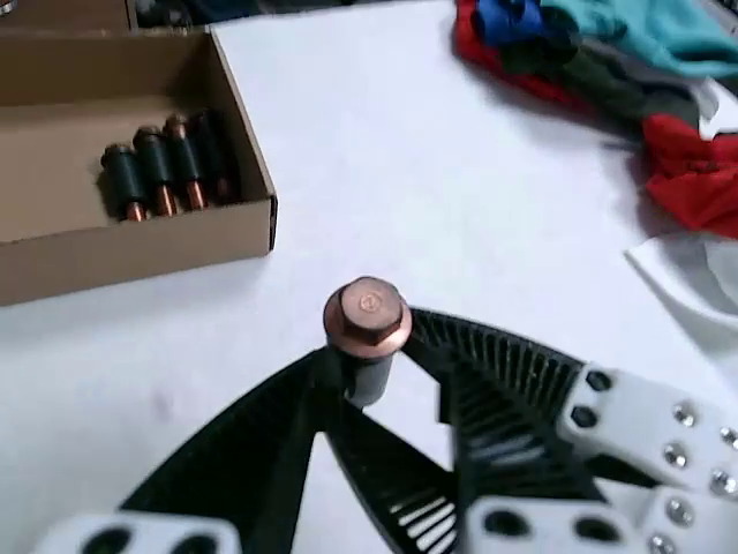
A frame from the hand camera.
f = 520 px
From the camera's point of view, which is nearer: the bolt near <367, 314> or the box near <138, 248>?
bolt
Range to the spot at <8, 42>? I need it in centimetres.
30.1
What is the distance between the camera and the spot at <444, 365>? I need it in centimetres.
12.2
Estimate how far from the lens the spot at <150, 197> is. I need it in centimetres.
31.1
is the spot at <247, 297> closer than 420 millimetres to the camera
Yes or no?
yes
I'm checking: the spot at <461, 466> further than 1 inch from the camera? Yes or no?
yes
